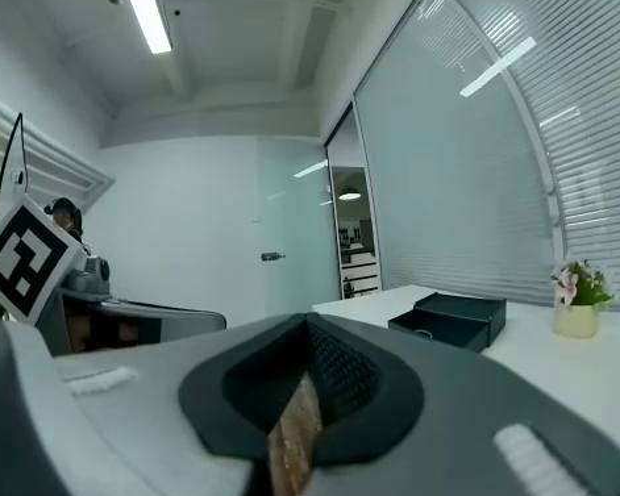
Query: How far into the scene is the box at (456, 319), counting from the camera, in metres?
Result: 0.50 m, roughly.
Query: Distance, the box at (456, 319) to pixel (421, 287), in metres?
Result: I'd say 0.60 m.
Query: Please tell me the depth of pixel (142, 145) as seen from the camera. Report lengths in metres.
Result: Close to 1.89 m.
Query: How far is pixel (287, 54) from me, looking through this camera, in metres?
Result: About 1.78 m.
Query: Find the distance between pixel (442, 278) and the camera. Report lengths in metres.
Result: The camera is 0.94 m from pixel (442, 278).
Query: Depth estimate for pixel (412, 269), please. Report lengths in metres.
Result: Around 1.17 m.
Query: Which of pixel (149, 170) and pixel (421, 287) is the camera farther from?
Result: Pixel (149, 170) is the more distant one.
